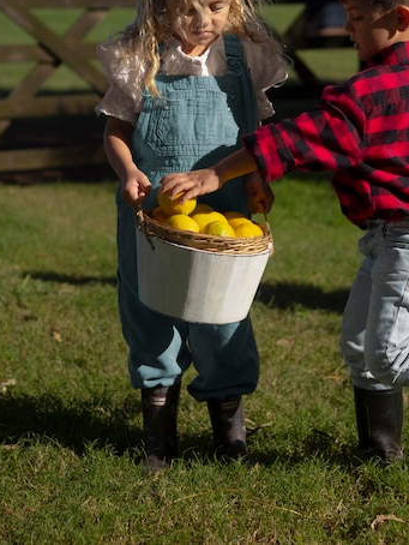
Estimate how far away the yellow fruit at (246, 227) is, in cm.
294.7
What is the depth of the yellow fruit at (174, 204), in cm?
291.4
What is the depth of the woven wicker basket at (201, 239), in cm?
280.9
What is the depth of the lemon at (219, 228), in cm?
288.9
